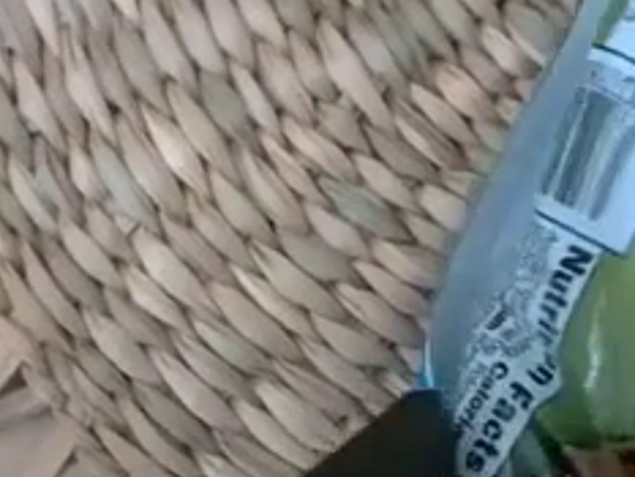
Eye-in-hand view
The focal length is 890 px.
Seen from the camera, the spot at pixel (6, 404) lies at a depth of 5.2 inches.
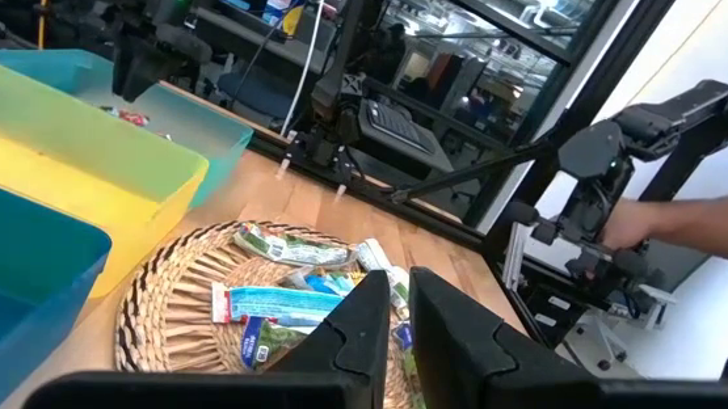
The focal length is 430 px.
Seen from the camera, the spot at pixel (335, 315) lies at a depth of 3.0 inches.
